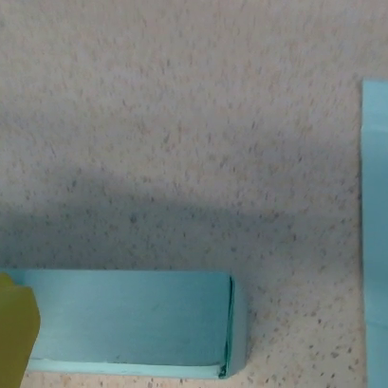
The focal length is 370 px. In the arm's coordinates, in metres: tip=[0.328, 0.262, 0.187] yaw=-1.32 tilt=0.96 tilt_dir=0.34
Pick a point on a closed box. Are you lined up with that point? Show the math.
Closed box: pixel (130, 319)
Where the gripper would land if lowered vertically: (253, 342)
Offset right in the image ≈ -0.048 m
Offset up in the image ≈ 0.004 m
Image right, in the arm's axes = (cos(yaw), sin(yaw)) = (cos(-1.32), sin(-1.32)) = (0.248, -0.969)
Image up, in the arm's axes = (-sin(yaw), cos(yaw)) = (0.969, 0.248)
Move = offset right × image right + offset up × image up = -0.048 × (0.248, -0.969) + 0.004 × (0.969, 0.248) = (-0.008, 0.048) m
Goal = tip + move = (0.328, 0.262) + (-0.008, 0.048) = (0.320, 0.310) m
Length of the move = √((-0.008)² + 0.048²) = 0.049 m
Lined up (within 0.02 m)? 0.049 ≥ 0.02, so no
